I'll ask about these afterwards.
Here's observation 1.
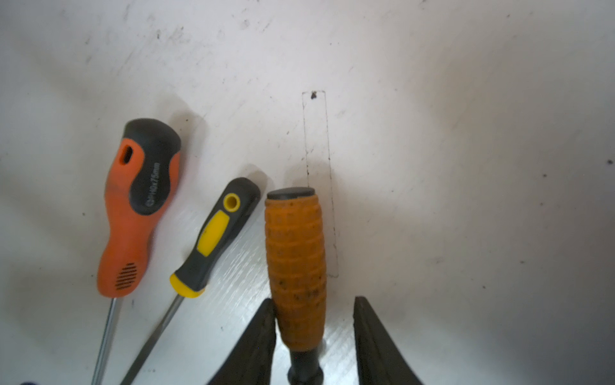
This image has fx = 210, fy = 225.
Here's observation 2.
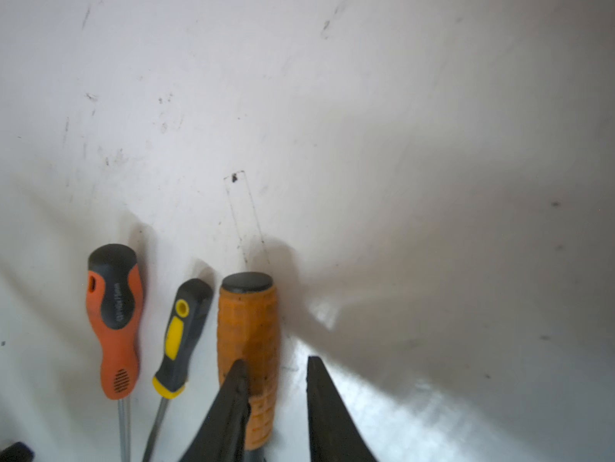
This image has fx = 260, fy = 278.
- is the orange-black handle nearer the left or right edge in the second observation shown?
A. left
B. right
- A. left
